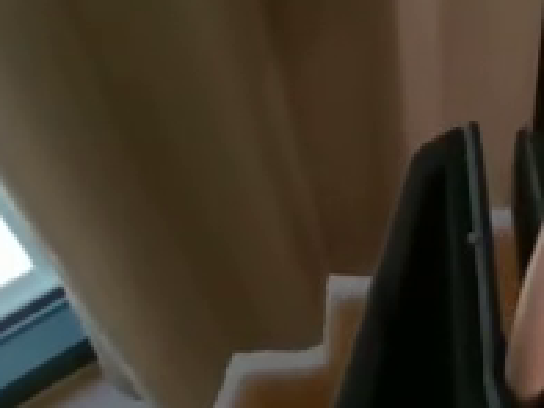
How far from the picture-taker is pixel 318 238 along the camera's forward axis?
1195 mm

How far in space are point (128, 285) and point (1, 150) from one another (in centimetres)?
25.6

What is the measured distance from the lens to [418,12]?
873 mm

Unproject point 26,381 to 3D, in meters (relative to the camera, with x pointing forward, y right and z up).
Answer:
(1.282, -0.322, -0.239)

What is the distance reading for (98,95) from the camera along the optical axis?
848mm

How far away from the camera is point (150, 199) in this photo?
96.9 centimetres

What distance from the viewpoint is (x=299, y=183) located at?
1.093 meters

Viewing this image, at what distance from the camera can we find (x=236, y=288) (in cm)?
111.7

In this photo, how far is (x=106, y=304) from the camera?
3.101 feet

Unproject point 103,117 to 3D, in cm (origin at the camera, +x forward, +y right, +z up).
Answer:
(85.9, -14.9, 8.0)

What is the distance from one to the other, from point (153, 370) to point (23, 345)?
0.304 meters

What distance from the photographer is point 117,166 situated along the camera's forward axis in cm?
90.0

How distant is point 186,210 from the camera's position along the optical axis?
99.1cm

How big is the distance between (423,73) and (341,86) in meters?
0.090

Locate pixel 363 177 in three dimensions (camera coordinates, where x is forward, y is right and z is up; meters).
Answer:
(1.094, 0.112, 0.032)
